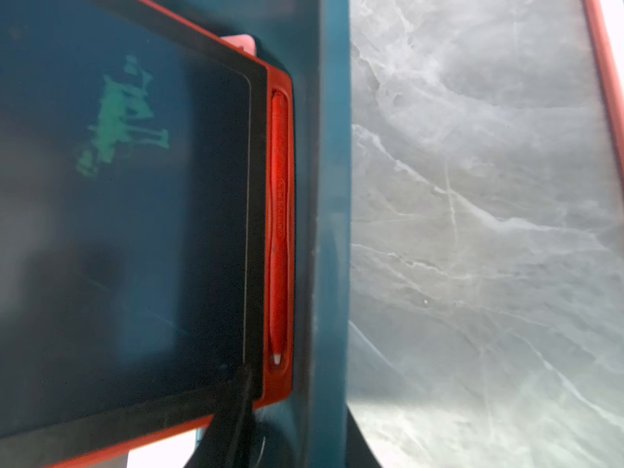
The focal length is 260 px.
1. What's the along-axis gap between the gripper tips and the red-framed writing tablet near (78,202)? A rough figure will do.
1 centimeter
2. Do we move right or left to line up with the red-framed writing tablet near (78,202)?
left
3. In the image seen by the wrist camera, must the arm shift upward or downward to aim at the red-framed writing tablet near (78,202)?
up
